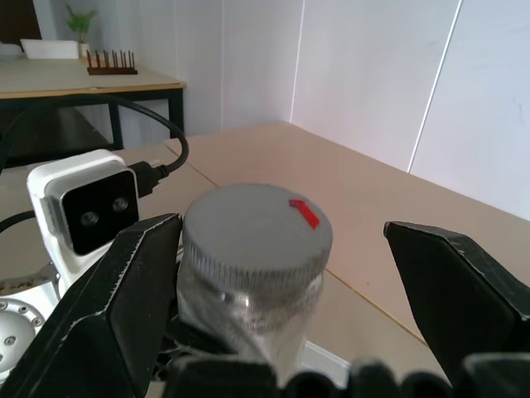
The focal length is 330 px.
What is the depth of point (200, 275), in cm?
9.4
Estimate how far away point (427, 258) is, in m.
0.081
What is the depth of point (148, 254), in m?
0.074
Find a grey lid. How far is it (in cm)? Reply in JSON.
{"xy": [249, 242], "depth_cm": 9.2}
